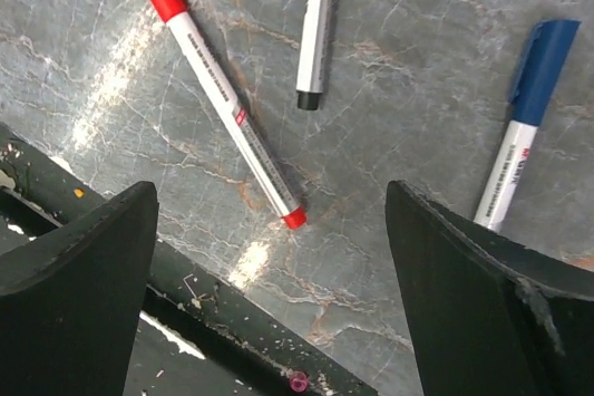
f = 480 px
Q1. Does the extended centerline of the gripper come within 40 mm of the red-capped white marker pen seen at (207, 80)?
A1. Yes.

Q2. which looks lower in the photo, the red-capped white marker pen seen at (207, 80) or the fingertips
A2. The fingertips.

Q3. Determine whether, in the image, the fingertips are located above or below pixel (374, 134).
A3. Below.

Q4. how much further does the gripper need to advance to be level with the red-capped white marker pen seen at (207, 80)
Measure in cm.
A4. 5.9

